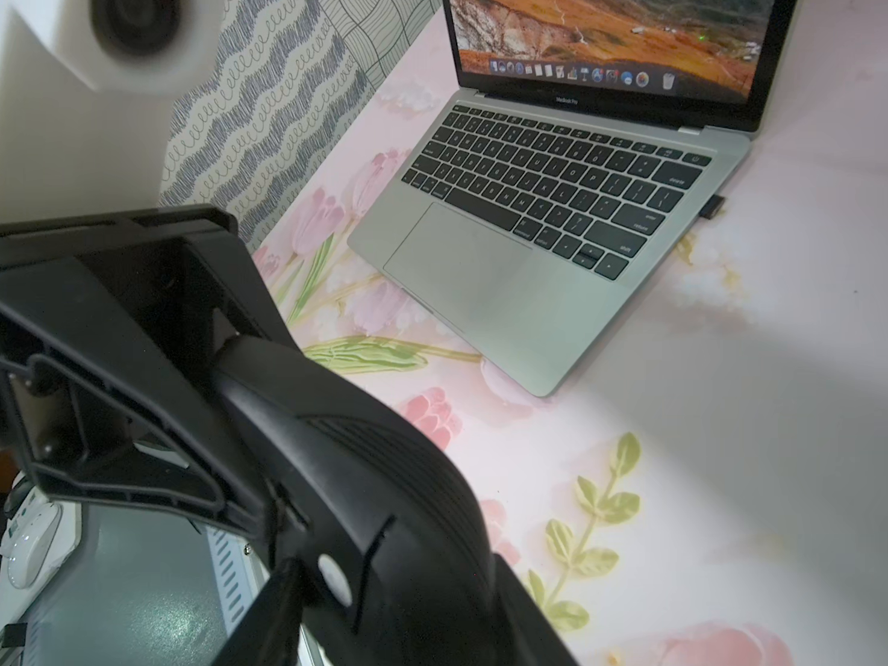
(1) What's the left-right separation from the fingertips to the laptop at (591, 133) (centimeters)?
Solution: Best guess: 16.9 cm right.
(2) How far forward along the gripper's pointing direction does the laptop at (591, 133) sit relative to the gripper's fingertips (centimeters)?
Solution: About 31.8 cm, forward only.
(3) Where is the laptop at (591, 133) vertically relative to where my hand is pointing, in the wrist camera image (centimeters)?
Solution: Should be 8.6 cm up.
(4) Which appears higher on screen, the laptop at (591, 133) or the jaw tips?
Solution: In the picture, the laptop at (591, 133) appears higher than the jaw tips.
